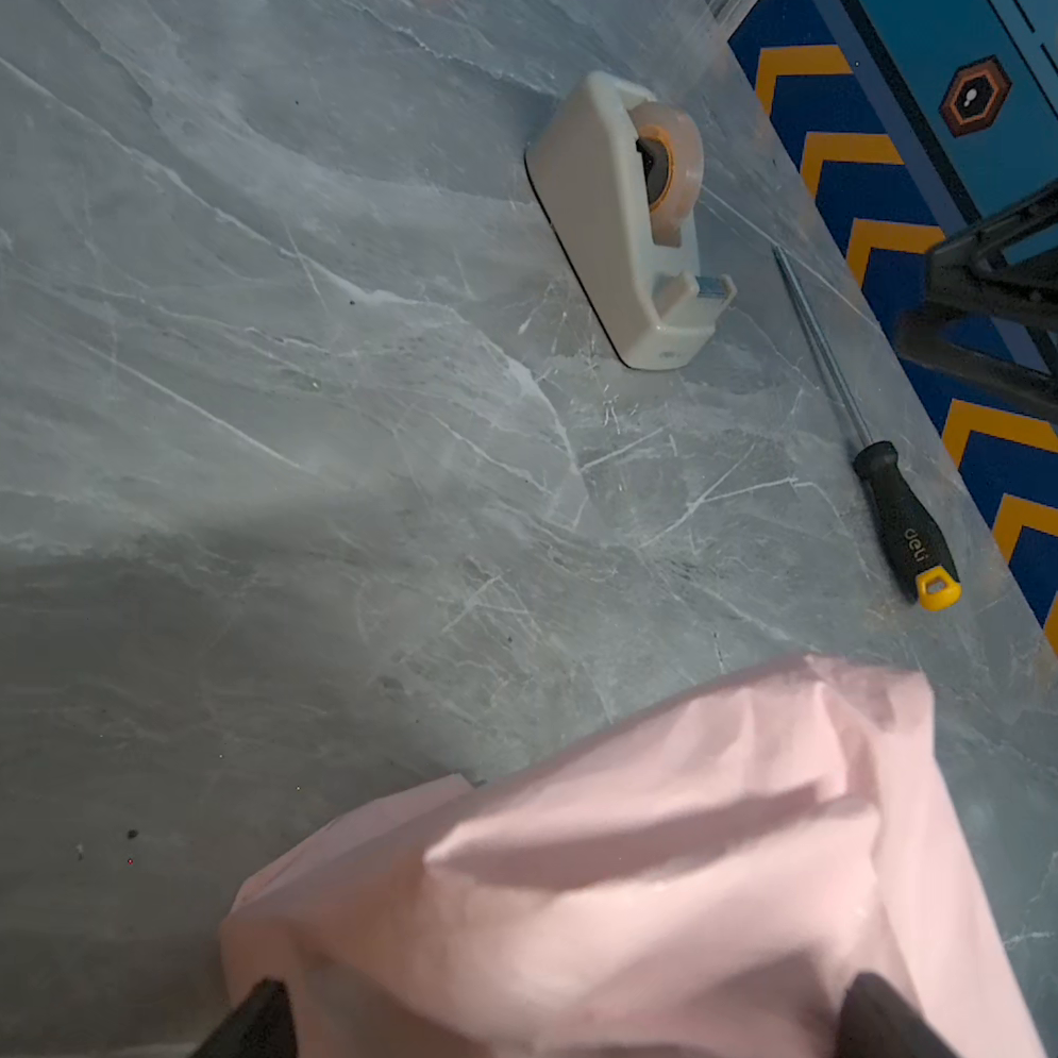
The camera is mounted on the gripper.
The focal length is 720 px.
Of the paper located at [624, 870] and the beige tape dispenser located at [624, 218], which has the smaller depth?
The paper.
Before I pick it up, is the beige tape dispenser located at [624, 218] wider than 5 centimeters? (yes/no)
Yes.
